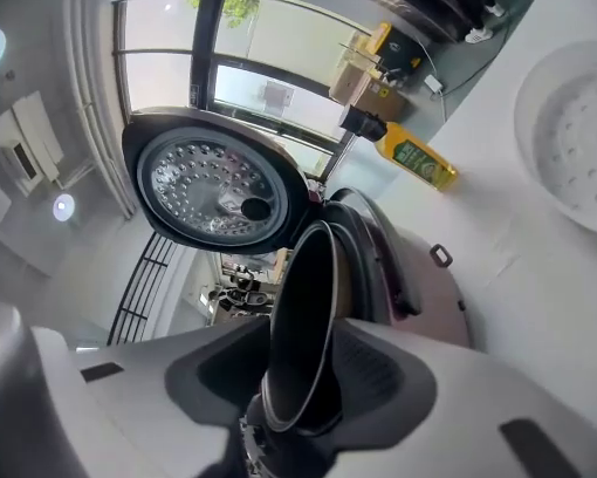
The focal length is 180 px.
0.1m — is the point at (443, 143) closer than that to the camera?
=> nope
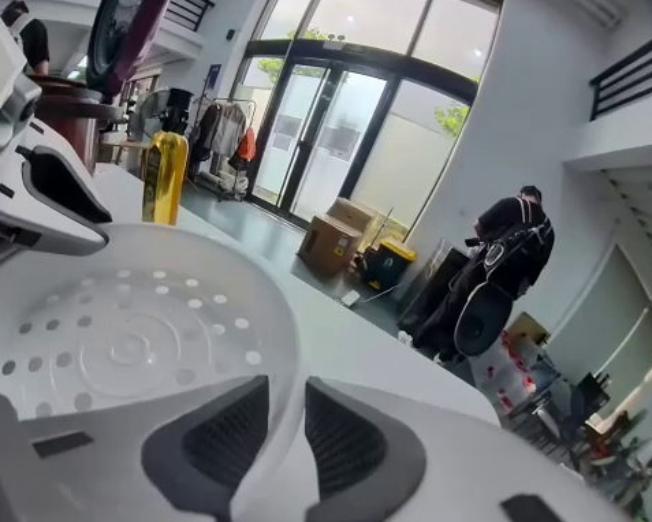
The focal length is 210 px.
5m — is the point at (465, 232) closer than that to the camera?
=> yep
